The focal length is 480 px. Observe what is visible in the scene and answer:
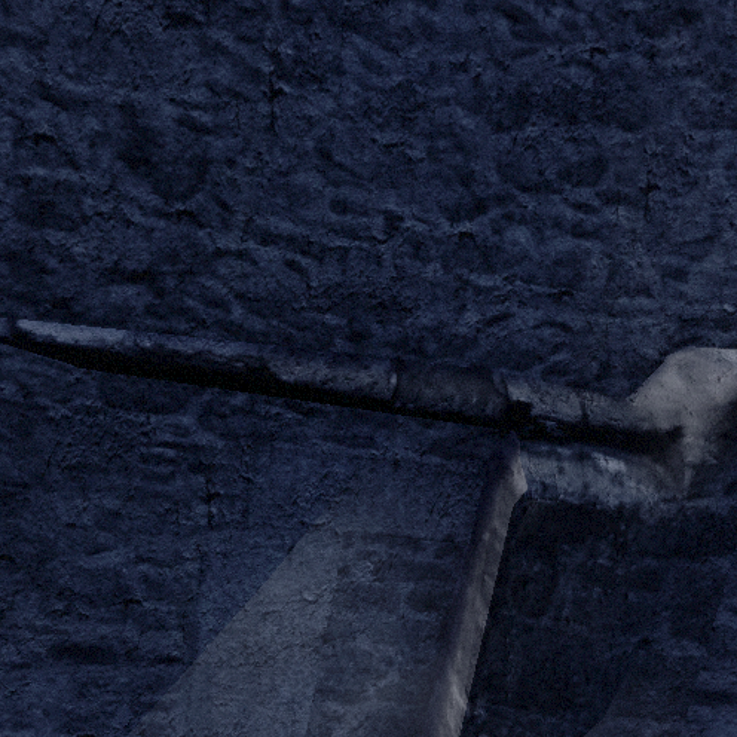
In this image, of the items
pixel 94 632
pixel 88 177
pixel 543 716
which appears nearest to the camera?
pixel 88 177

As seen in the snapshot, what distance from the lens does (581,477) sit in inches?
95.0

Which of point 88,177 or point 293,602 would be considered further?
point 293,602

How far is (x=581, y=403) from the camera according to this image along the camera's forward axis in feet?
8.24

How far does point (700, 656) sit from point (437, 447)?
1776 millimetres

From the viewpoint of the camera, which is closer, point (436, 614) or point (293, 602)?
point (293, 602)

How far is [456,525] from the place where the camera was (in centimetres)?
263

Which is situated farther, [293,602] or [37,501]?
[293,602]

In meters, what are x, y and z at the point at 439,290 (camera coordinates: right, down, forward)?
(0.34, -0.39, 2.38)

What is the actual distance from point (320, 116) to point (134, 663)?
9.19 feet

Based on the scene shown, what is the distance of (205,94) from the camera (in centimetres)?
199

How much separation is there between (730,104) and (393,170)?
1.72m

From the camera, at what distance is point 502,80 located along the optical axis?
7.44 feet

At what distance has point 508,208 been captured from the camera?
7.81 feet

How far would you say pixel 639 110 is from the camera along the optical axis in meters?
2.38

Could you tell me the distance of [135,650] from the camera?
2353 mm

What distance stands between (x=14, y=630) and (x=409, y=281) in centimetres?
253

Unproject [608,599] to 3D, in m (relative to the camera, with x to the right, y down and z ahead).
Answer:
(1.18, 1.14, 2.44)

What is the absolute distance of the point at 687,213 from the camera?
2.48 meters

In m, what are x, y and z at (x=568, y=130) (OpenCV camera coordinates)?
(0.97, -1.17, 2.36)

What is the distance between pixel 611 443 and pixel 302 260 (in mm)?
1852

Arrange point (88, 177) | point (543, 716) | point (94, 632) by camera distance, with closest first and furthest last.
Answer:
point (88, 177)
point (94, 632)
point (543, 716)

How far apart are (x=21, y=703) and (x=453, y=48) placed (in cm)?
376
